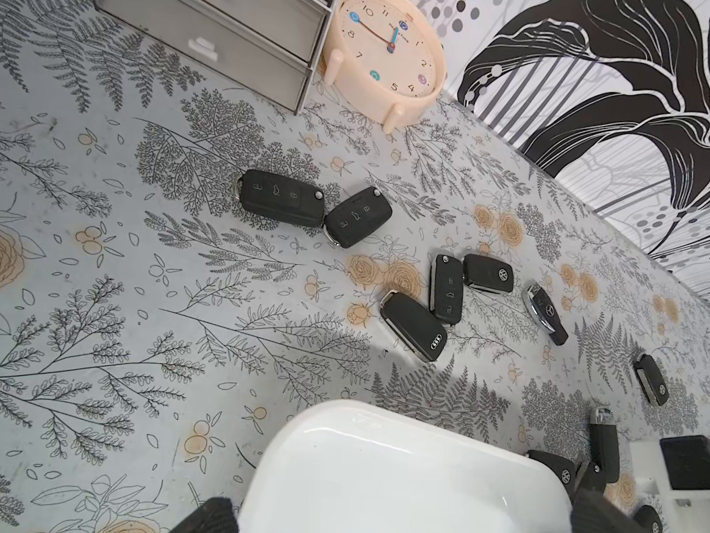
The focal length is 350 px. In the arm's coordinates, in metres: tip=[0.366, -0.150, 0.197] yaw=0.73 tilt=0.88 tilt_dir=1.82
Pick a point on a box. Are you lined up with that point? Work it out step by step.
Box: at (392, 528)
Where the gripper would land if lowered straight down: (270, 453)
Offset right in the picture ≈ 0.093 m
Offset up in the picture ≈ -0.054 m
Picture right, in the arm's axes = (cos(yaw), sin(yaw)) = (cos(0.73), sin(0.73)) = (0.745, 0.667)
Picture up, in the arm's axes = (-sin(yaw), cos(yaw)) = (-0.667, 0.745)
Move = offset right × picture right + offset up × picture up = 0.093 × (0.745, 0.667) + (-0.054) × (-0.667, 0.745) = (0.105, 0.022) m
New position = tip + move = (0.366, -0.150) + (0.105, 0.022) = (0.471, -0.128) m
Length of the move = √(0.105² + 0.022²) = 0.107 m
Lined up (within 0.02 m)? 0.107 ≥ 0.02, so no
